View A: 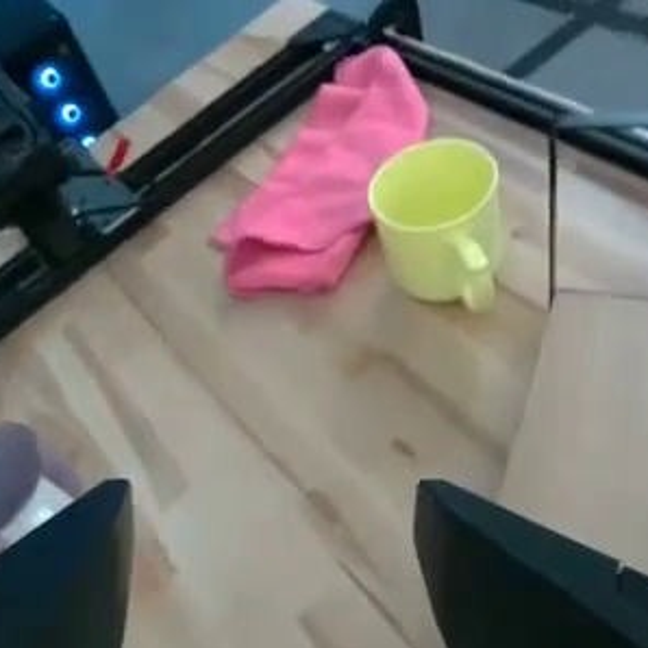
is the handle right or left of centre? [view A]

right

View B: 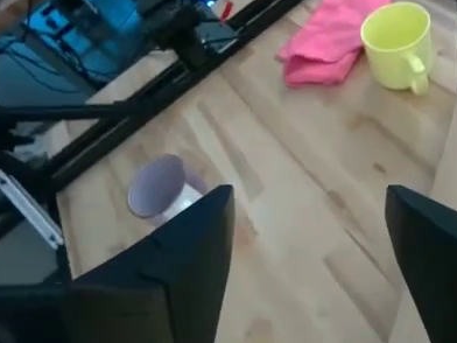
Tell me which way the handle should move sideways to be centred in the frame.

left

